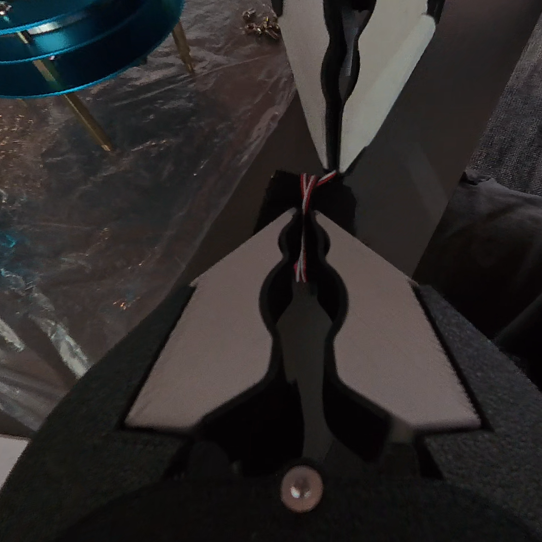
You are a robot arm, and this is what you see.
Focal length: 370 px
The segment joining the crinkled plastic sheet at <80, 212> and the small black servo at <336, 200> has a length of 12.8cm.
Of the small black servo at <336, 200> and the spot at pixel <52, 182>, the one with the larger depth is the spot at pixel <52, 182>.
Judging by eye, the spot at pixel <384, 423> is 6.6cm from the camera.
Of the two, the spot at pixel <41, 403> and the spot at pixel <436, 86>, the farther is the spot at pixel <436, 86>.
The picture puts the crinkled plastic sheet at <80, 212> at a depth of 19.5cm.
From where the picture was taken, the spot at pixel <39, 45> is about 14.5cm away.
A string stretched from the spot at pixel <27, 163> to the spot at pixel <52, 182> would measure 2.1cm.
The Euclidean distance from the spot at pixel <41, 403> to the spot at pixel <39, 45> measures 13.9cm.
